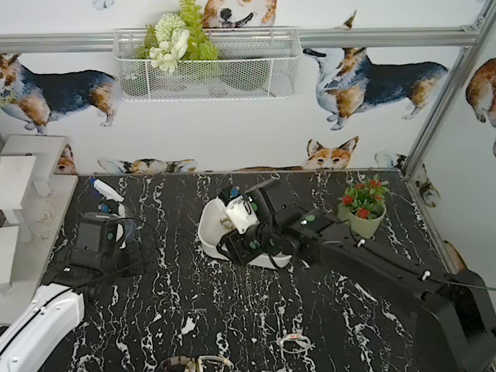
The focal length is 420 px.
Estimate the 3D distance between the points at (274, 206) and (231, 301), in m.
0.367
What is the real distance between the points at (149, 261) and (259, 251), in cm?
33.0
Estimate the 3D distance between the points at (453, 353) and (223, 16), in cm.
78.5
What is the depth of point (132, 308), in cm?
96.8
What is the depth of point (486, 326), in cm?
49.7
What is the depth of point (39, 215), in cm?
113.5
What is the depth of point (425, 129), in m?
1.155
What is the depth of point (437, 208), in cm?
117.3
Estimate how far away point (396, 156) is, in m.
1.260
